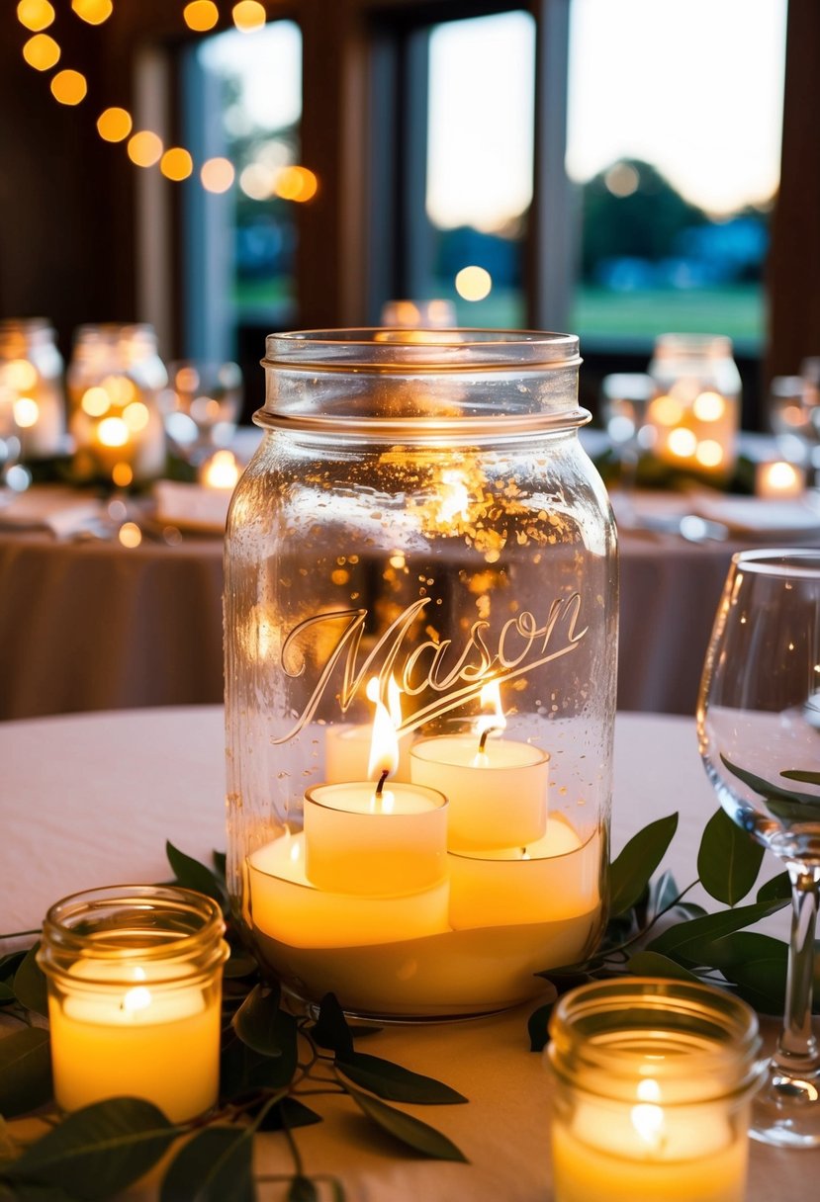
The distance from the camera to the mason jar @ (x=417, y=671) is 23.0 inches.
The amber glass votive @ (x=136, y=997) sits 19.8 inches from the camera.
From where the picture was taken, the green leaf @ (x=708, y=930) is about 22.3 inches away.
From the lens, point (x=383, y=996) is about 22.0 inches away.
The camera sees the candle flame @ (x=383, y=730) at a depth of 22.8 inches.
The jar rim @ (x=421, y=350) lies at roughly 22.3 inches from the camera.
